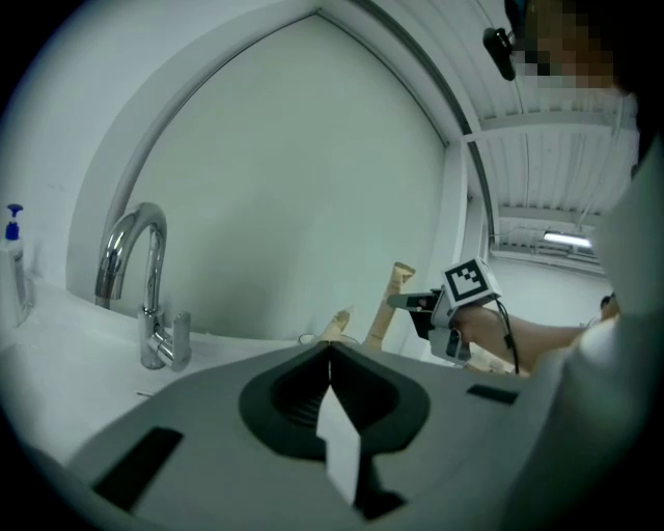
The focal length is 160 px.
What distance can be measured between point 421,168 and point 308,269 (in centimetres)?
101.7

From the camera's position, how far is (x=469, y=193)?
1.59 m

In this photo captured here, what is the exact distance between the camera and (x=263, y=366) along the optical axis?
6.6 cm

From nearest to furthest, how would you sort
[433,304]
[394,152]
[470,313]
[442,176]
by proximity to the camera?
[470,313], [433,304], [394,152], [442,176]

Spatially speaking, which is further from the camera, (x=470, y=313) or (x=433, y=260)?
(x=433, y=260)

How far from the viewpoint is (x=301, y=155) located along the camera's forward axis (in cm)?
44.6

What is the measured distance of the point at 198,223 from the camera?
0.32 meters

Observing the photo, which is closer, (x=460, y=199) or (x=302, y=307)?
(x=302, y=307)

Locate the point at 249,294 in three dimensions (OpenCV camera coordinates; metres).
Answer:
(-0.241, 0.086, 0.424)

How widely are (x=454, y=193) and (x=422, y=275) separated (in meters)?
0.76

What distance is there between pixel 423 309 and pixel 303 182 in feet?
1.58

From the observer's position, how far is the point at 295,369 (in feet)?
0.22

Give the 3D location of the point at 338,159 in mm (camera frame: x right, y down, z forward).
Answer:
(26, -398, 524)

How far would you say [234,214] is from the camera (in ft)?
1.22

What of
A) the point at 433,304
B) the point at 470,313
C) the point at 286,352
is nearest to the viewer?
the point at 286,352

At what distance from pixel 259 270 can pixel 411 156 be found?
3.436 ft

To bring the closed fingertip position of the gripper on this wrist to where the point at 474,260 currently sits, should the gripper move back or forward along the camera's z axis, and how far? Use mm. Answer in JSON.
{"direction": "forward", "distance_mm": 78}

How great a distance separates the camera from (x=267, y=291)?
45.4cm

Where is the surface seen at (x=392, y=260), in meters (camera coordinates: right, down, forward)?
(0.318, -0.020, 0.787)

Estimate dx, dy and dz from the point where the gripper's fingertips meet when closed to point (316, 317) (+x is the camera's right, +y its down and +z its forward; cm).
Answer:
(-6.4, 14.8, 46.1)

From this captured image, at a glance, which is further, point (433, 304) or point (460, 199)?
point (460, 199)

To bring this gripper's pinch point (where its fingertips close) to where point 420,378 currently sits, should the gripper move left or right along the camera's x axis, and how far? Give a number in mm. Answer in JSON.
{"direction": "right", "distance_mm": 32}

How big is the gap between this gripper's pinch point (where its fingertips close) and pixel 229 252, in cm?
40.2

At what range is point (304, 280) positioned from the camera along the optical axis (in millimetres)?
522

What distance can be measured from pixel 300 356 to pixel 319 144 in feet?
2.02

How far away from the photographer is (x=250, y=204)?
392mm

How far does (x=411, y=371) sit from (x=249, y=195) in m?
0.49
